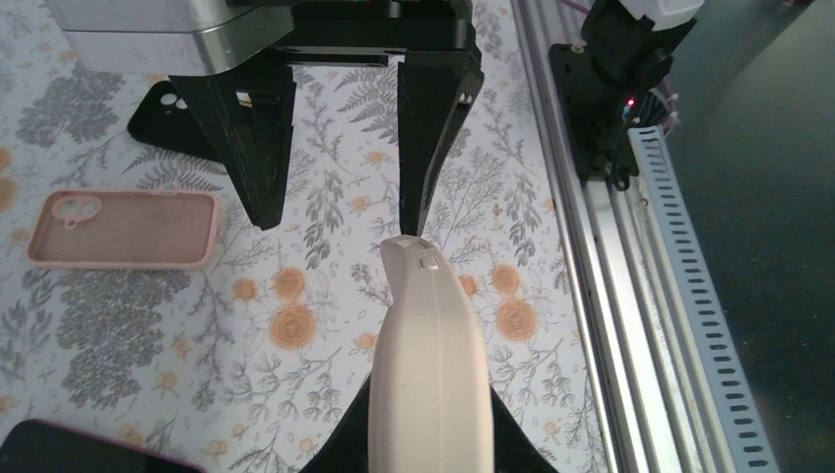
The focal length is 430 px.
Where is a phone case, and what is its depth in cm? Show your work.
Location: (102, 229)
Endpoints: (36, 228), (216, 230)
Size in the image = √((216 - 36)² + (230 - 228)²) = 180 px
Physical size ≈ 15.7 cm
Distance from the camera = focal length × physical size / size in the image = 430 × 15.7 / 180 = 37.5 cm
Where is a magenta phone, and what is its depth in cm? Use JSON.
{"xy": [44, 448], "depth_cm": 30.8}
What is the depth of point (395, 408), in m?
0.06
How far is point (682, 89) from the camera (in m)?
0.55
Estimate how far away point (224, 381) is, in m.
0.35
